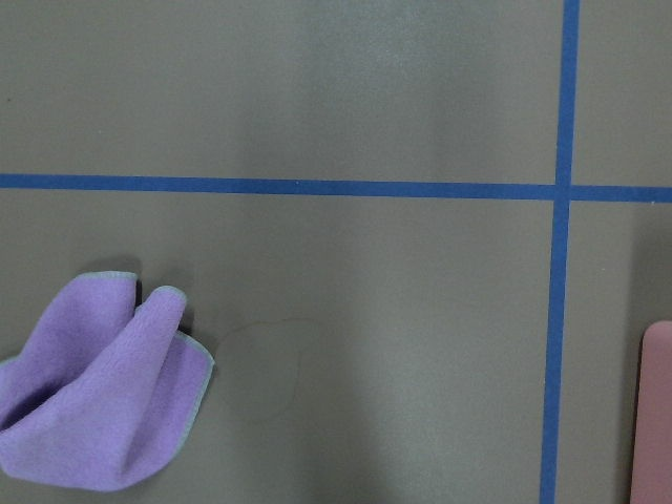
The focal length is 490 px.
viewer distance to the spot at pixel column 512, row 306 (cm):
32
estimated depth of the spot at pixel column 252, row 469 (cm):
34
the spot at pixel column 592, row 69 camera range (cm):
31
